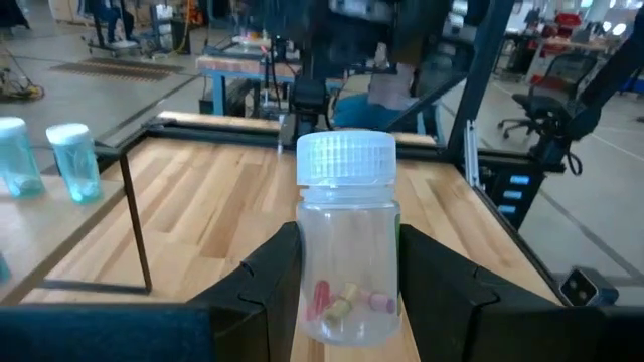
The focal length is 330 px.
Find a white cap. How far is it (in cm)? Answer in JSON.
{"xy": [345, 157], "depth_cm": 9.6}
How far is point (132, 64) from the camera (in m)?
4.63
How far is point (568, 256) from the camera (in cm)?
191.4
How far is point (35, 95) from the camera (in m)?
3.29
